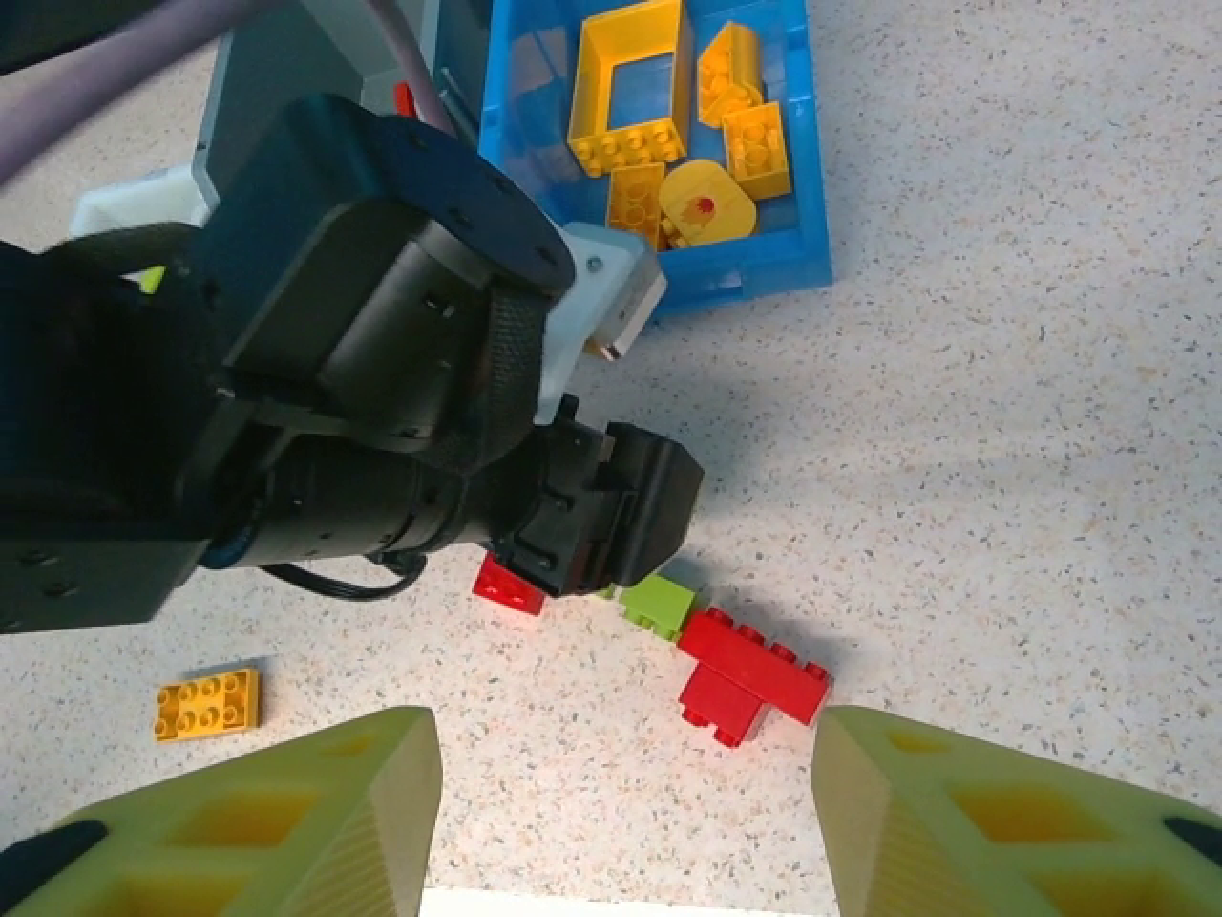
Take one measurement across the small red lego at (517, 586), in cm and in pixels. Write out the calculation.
Physical size ~ 3.5 cm
Opposite edges: (480, 573), (545, 597)
Size in pixels = sqrt((545 - 480)**2 + (597 - 573)**2) = 69 px
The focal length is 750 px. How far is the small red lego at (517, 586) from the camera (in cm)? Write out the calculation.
Distance from the camera = focal length * physical size / size in pixels = 750 * 3.5 / 69 = 38.0 cm
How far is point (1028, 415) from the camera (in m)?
0.340
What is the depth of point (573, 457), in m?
0.260
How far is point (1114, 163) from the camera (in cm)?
36.4
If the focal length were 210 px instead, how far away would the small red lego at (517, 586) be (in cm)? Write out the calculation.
Distance from the camera = focal length * physical size / size in pixels = 210 * 3.5 / 69 = 10.7 cm
